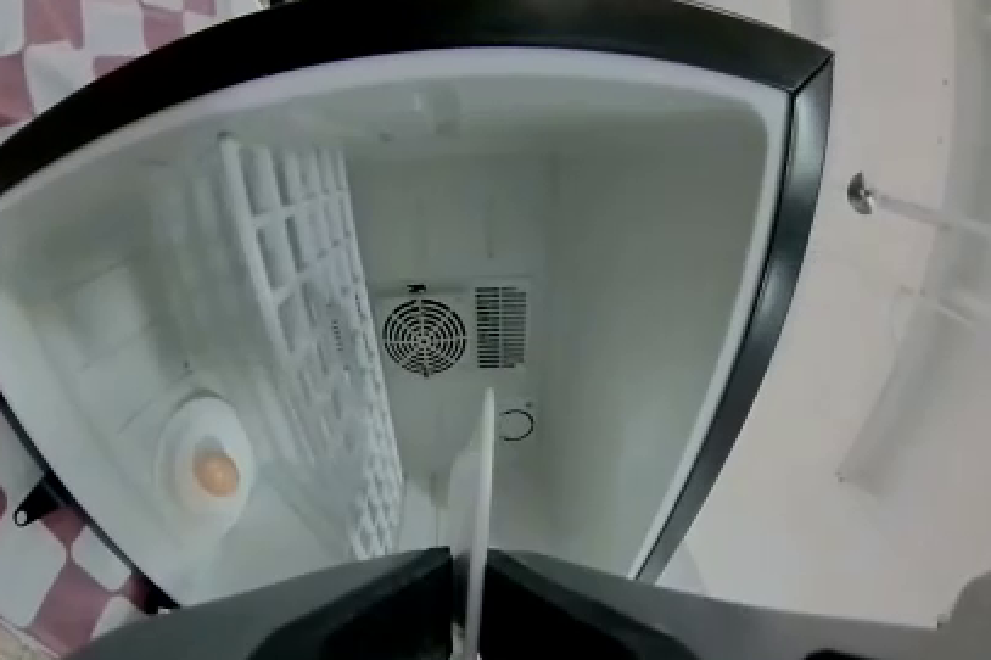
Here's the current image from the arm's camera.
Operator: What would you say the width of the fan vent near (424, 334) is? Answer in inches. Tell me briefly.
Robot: The physical width of the fan vent near (424, 334) comes out to 3.0 inches.
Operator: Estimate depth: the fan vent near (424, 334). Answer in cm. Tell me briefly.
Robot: From the viewpoint of this photo, the fan vent near (424, 334) is 33.9 centimetres away.
